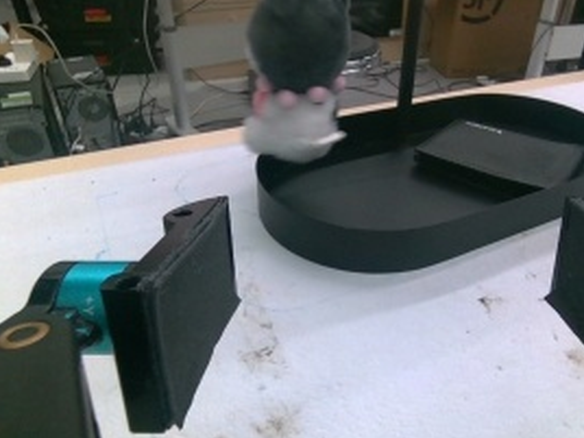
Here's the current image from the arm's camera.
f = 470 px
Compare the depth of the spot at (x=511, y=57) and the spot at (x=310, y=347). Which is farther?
The spot at (x=511, y=57)
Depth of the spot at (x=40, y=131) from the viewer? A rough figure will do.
1.3 m
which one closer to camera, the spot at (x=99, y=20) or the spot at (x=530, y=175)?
The spot at (x=530, y=175)
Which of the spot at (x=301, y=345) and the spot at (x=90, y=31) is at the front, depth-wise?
The spot at (x=301, y=345)
